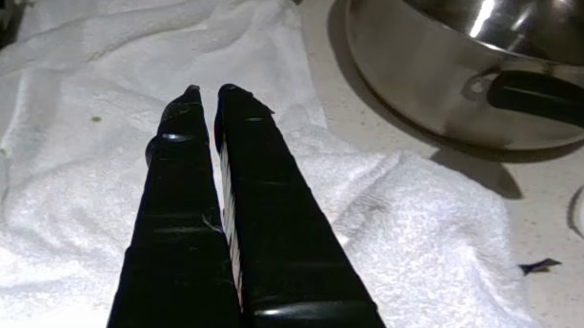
Input: how far away is the spot at pixel 184,7 from the spot at pixel 1,137
Use millimeters. No need to be exact. Just the number.
Output: 218
Input: How far do you reckon the spot at pixel 485,309 is from the spot at pixel 67,154 (millimeters)? No need to be exact. Just the number.
Output: 297
Input: Find the distance between the spot at pixel 67,154 and the camera. Use millimeters. No need to be exact. Just the number.
Output: 448
